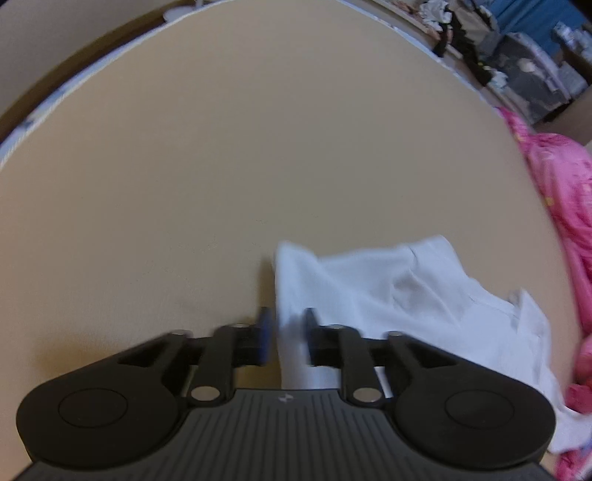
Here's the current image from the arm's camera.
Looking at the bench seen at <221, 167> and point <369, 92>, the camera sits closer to the bench seen at <221, 167>.
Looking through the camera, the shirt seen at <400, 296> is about 22.4 centimeters away.
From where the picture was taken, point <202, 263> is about 19.5 centimeters away.
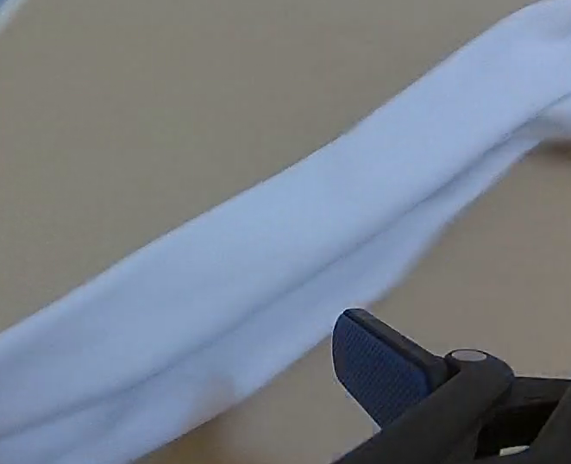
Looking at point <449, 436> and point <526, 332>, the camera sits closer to point <449, 436>.
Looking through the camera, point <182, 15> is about 31.7 centimeters away.
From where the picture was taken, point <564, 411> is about 8.4 centimeters away.
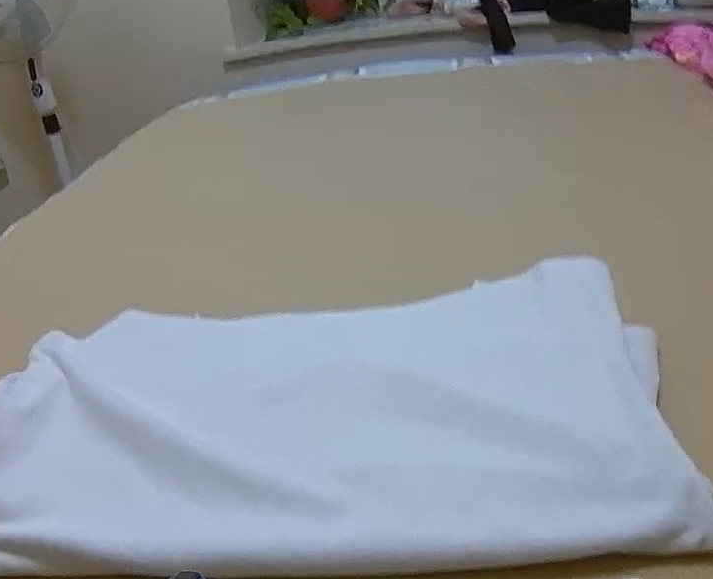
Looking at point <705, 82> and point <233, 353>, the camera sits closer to point <233, 353>.
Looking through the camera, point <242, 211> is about 95.7 centimeters away.
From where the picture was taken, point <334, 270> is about 74.5 centimeters away.
